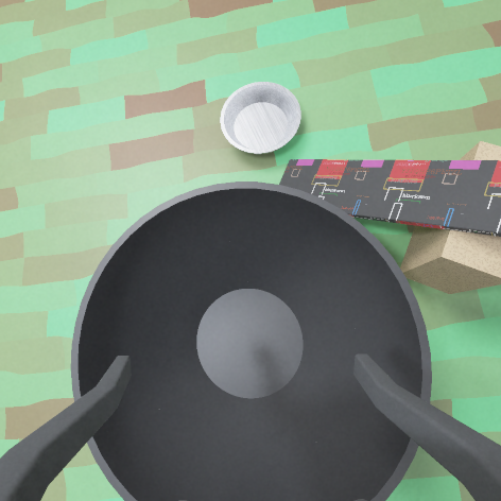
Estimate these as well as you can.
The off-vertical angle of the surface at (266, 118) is 90°.
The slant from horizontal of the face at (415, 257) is 90°.
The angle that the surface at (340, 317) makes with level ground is 56°.
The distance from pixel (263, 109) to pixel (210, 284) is 192 millimetres.
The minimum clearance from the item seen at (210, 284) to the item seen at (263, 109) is 91 millimetres.
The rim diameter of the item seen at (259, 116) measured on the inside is 72 millimetres.
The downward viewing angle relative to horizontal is 77°.
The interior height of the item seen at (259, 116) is 16 millimetres.
